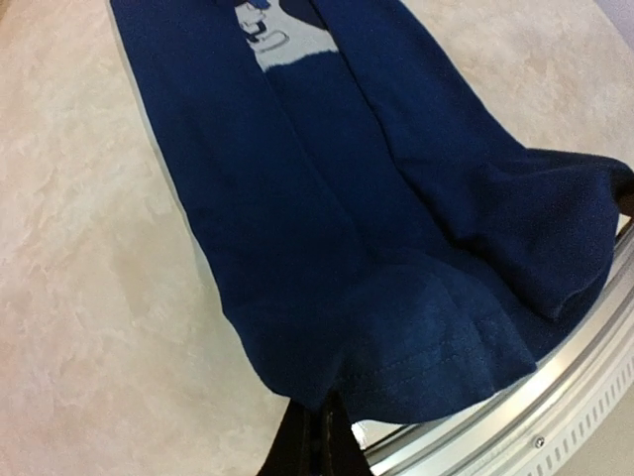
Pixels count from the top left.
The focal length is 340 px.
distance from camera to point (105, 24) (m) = 0.224
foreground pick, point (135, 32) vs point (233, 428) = point (233, 428)
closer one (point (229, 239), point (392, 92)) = point (229, 239)
